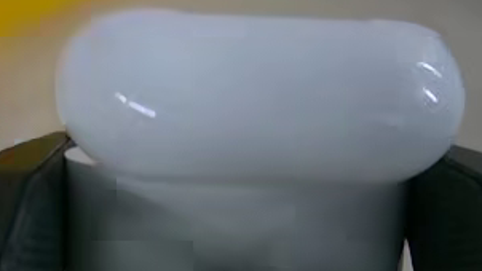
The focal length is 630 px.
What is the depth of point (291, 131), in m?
0.078
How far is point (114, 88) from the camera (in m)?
0.077
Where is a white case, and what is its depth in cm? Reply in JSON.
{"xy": [257, 147], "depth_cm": 7.9}
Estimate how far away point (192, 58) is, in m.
0.079
